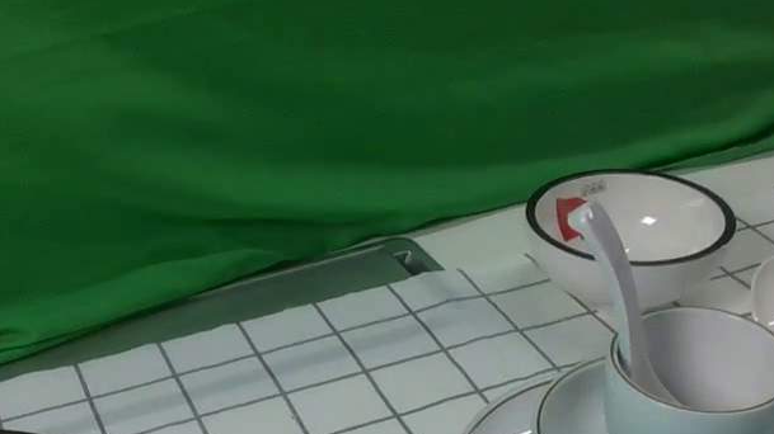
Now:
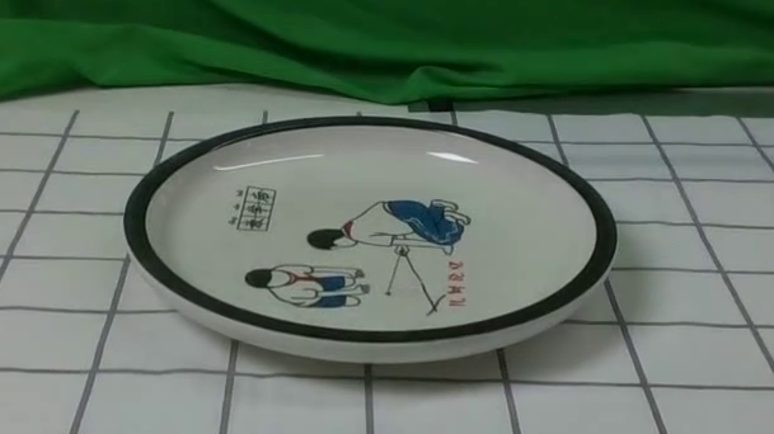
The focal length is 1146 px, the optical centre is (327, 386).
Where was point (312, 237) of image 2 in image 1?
out of view
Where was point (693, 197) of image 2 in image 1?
[213, 433]
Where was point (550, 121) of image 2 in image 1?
[79, 373]
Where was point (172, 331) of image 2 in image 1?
out of view
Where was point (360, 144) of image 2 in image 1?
out of view
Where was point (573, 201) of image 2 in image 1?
out of view
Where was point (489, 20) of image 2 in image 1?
out of view
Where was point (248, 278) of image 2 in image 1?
out of view
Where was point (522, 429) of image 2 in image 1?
out of view
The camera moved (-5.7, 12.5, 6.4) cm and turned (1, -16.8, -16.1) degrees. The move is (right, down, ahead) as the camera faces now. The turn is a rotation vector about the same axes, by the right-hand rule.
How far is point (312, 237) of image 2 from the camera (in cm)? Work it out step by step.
Match in image 1: out of view, so can't triangulate
Depth by eye: about 46.2 cm
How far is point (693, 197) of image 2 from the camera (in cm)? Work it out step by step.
Match in image 1: (213, 433)
Lens distortion: small
With the camera's turn undone = (213, 433) rotated by (-1, 16.8, 16.1) degrees = (536, 467)
Parallax in y = 467 - 197 = 270 px
Pixels from centre = 467 - 386 = 81 px
Depth = (focal length * move down - pixels from centre * move ahead) / parallax = (1146 * 12.5 - 81 * 6.4) / 270 = (14325 - 518.4) / 270 = 13806.6 / 270 = 51.1 cm
